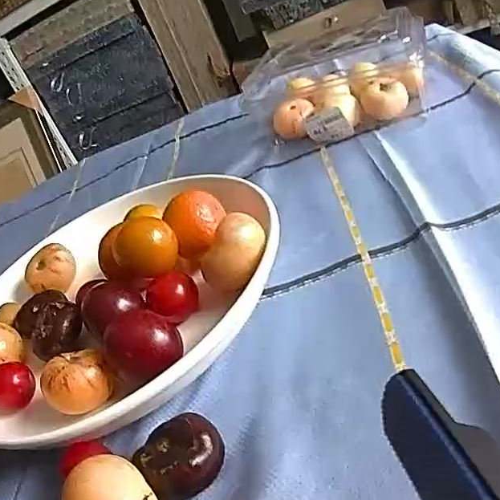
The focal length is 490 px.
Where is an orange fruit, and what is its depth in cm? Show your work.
Pixel: (145, 248)
Edge pixels: (113, 247), (178, 247)
Size in the image = 178 − 113 = 65 px
Actual size ≈ 4.0 cm
Depth = focal length × actual size / size in the image = 490 × 4.0 / 65 = 30.2 cm
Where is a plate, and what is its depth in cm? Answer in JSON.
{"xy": [78, 237], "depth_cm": 43.0}
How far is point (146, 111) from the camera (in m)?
1.44
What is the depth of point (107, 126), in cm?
147.0
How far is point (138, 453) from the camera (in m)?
0.21
